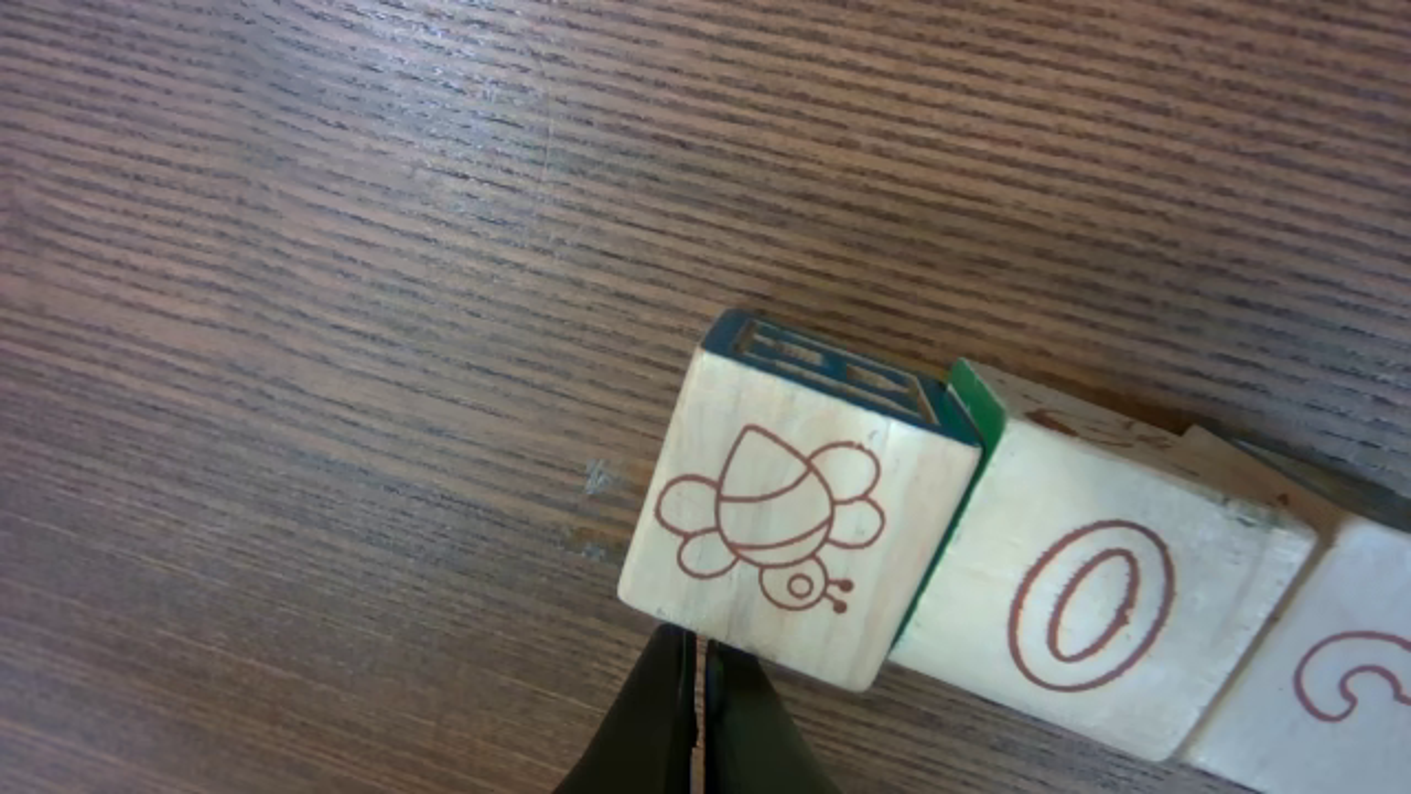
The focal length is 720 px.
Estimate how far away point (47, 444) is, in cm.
12.5
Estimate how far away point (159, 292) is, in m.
0.113
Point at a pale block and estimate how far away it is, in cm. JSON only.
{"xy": [1114, 572], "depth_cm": 6.8}
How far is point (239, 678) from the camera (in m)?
0.132
